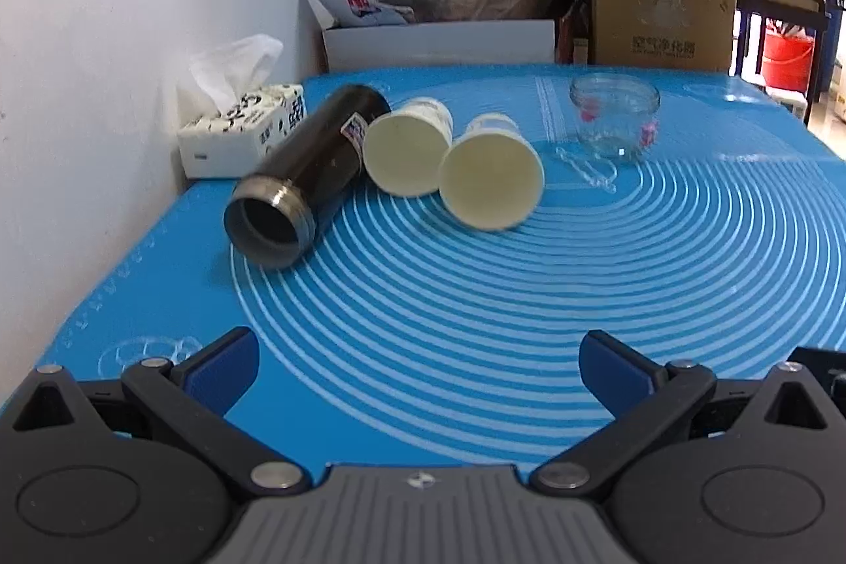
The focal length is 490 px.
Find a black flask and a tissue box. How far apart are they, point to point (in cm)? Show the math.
Black flask: at (306, 176), depth ≈ 31.1 cm
Tissue box: at (241, 127), depth ≈ 41.5 cm
Gap in the image plane ≈ 10.3 cm
Depth gap = 41.5 − 31.1 = 10.4 cm
Total distance = √(gap in the image plane² + depth gap²) = √(10.3² + 10.4²) = 14.6 cm
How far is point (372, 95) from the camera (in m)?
0.425
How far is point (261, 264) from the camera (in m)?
0.307
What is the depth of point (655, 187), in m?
0.365
